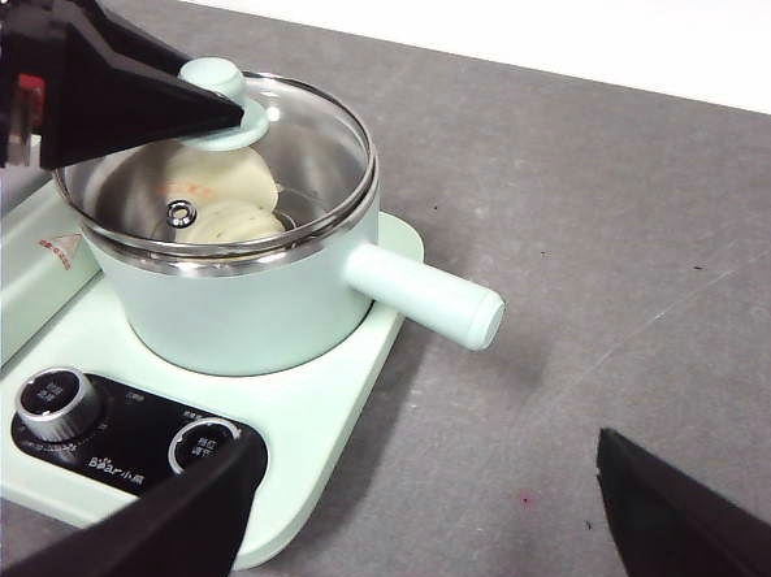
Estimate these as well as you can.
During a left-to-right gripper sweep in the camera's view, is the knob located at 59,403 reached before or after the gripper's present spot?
Before.
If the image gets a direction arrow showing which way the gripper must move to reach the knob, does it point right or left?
Left.
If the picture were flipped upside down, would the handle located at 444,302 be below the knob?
Yes.
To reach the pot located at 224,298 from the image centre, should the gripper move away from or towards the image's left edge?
Towards.
